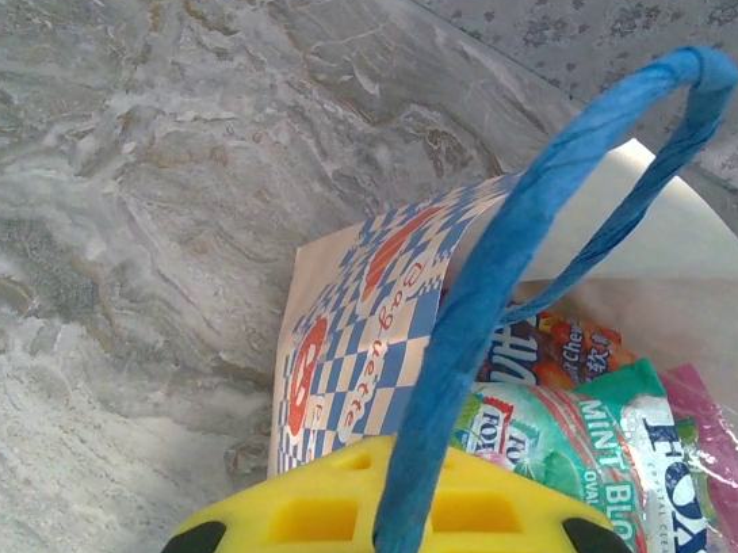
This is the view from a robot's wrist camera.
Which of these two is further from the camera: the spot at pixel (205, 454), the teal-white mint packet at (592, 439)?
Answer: the spot at pixel (205, 454)
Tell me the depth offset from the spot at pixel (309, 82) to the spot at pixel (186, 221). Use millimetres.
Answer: about -70 millimeters
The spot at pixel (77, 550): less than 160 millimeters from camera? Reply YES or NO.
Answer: NO
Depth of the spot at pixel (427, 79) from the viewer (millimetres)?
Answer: about 502 millimeters
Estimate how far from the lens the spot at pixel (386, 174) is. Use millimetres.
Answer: about 457 millimeters
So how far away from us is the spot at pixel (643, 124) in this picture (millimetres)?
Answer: about 644 millimeters
